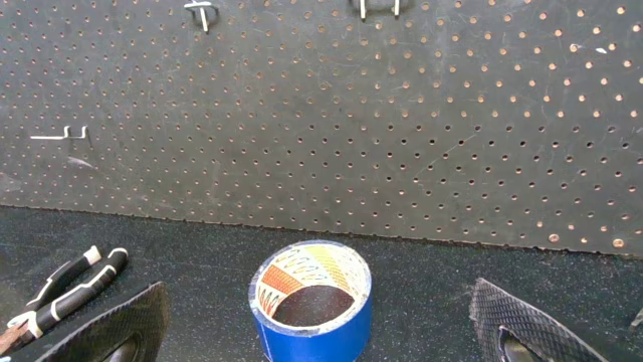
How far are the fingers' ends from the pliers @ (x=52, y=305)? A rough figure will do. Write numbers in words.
Thirty-one centimetres

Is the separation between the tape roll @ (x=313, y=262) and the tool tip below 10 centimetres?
Nope

